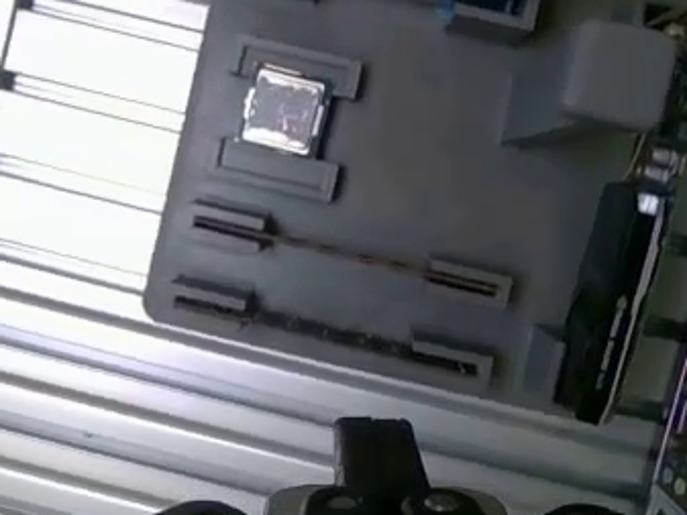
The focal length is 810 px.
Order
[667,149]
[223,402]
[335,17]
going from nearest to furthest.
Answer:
1. [667,149]
2. [335,17]
3. [223,402]

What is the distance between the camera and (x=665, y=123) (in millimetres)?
305

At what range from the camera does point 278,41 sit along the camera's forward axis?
0.359 meters

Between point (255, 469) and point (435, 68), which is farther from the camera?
point (255, 469)

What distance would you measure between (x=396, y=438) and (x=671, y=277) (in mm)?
273

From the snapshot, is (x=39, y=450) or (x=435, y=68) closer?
(x=435, y=68)

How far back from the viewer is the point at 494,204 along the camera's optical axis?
367mm

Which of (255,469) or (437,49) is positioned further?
(255,469)

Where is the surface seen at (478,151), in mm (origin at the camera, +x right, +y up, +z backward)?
(61, 48, -365)

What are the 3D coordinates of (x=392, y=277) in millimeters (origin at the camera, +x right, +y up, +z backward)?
(22, -9, -370)

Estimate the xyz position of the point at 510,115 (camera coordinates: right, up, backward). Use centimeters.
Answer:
(7.3, 6.3, -35.3)

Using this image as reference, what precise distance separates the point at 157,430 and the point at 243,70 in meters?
0.173

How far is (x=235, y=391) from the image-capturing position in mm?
381

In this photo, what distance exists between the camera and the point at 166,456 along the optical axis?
0.384 m

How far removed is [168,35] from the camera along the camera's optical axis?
36.6 cm

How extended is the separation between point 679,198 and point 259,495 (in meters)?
0.240

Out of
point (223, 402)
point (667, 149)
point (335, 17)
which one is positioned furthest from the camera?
point (223, 402)

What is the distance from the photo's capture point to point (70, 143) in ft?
1.216

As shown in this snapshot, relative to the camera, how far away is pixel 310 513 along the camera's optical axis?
0.109 m

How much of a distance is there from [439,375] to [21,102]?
0.232m

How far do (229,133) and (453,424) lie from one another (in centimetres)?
16.9

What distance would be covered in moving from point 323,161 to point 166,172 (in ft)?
0.246

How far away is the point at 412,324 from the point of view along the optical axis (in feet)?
1.219
